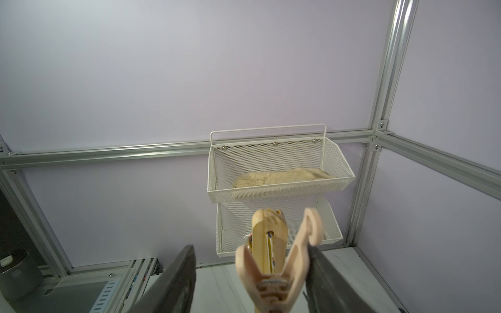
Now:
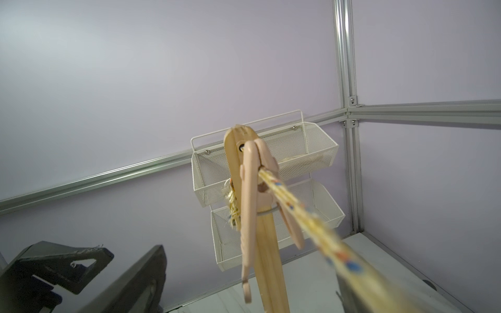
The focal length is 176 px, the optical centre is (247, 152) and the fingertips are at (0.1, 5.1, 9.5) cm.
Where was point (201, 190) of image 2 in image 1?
[214, 192]
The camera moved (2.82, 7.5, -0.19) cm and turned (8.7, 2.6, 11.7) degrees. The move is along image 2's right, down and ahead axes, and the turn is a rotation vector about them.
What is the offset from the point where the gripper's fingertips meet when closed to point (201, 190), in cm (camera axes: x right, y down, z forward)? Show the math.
In image 1: (214, 192)
Lens distortion: small
Corrected for the turn = (214, 192) rotated by (-8.7, -2.6, -11.7) degrees = (216, 229)
Disparity in y = 229 - 190 = 39 px
Pixels from centre = 229 - 152 = 77 px
Depth = (focal length × move down - pixels from centre × move ahead) / disparity = (176 × 7.5 - 77 × (-0.19)) / 39 = (1320 - (-14.63)) / 39 = 1334.63 / 39 = 34.2 cm
Right of the camera ≈ -8.9 cm
Down from the camera ≈ 6.8 cm
Offset = (right, down, depth) - fingertips = (-8.9, 6.8, 34.2) - (0.1, 5.1, 9.5) = (-9.0, 1.7, 24.7) cm
Is that point where the fingertips would close? no
